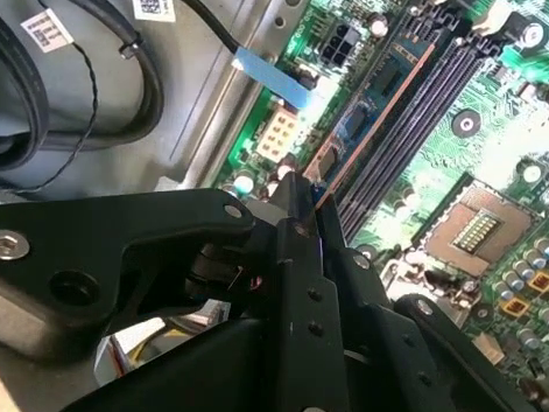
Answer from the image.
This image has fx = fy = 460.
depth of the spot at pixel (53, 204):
8.3 centimetres
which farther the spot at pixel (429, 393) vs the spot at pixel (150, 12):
the spot at pixel (150, 12)
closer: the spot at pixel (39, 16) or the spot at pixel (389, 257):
the spot at pixel (39, 16)
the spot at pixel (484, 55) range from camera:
16.9 centimetres
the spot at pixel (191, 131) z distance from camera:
20.6 centimetres
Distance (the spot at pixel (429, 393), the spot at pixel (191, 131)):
15.8 centimetres
